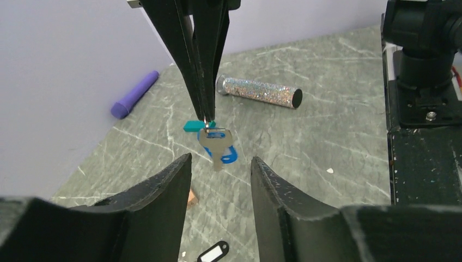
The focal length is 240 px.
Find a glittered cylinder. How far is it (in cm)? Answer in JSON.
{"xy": [278, 95], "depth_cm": 46.6}
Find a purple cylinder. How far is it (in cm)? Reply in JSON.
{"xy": [122, 107], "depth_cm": 71.7}
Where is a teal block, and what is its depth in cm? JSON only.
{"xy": [193, 125], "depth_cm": 53.6}
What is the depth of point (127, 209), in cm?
6.5
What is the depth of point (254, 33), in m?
0.722
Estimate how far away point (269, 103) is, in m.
0.502
